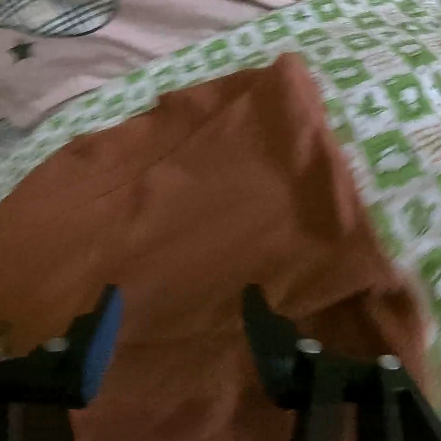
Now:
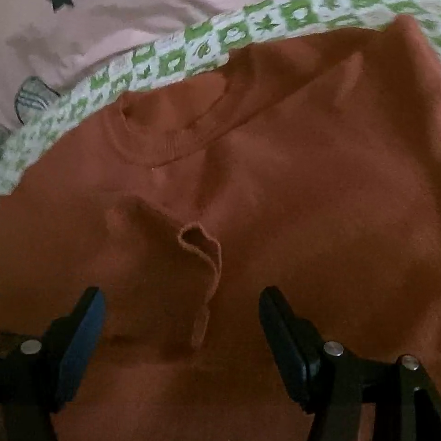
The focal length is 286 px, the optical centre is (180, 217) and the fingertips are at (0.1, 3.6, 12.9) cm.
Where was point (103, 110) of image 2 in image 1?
[61, 150]
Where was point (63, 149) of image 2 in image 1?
[30, 184]
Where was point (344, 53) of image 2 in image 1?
[239, 93]
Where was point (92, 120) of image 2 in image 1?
[53, 158]
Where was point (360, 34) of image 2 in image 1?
[250, 76]
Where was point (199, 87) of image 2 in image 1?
[135, 127]
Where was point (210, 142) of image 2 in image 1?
[140, 174]
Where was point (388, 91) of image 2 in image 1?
[269, 122]
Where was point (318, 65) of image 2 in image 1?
[220, 104]
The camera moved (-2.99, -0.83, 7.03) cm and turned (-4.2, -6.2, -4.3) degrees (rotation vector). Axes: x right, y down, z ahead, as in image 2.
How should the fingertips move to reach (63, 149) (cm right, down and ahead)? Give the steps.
In image 1: (30, 184)
Lens distortion: too large to triangulate
Depth: about 32.1 cm
Right of the camera: about -14.3 cm
Down from the camera: about -8.4 cm
Offset = (right, down, depth) - fingertips = (-14.3, -8.4, 32.1) - (0.1, 3.6, 12.9) = (-14.4, -12.0, 19.2) cm
Is that point where the fingertips would close? no
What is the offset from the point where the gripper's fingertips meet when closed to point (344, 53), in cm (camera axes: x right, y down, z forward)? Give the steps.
In image 1: (239, 93)
Lens distortion: too large to triangulate
Depth: about 15.5 cm
Right of the camera: about 11.8 cm
Down from the camera: about -11.8 cm
Offset = (right, down, depth) - fingertips = (11.8, -11.8, 15.5) - (0.1, 3.6, 12.9) = (11.7, -15.4, 2.6) cm
Is that point where the fingertips would close? no
